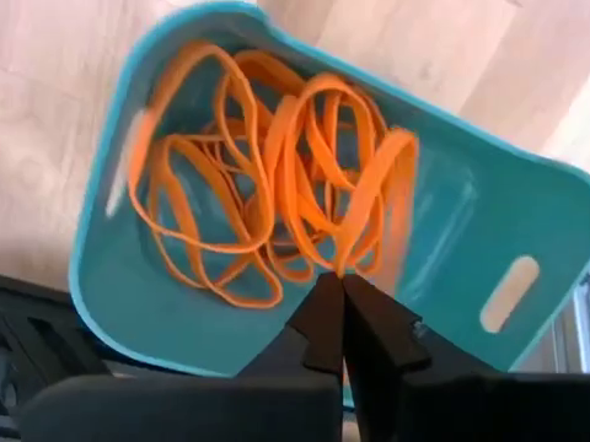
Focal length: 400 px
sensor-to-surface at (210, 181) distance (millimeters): 151
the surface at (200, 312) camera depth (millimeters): 149
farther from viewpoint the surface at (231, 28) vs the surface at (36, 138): surface at (36, 138)
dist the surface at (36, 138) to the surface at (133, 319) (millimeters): 80
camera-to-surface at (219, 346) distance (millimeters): 139
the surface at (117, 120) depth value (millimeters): 94
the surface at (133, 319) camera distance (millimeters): 128
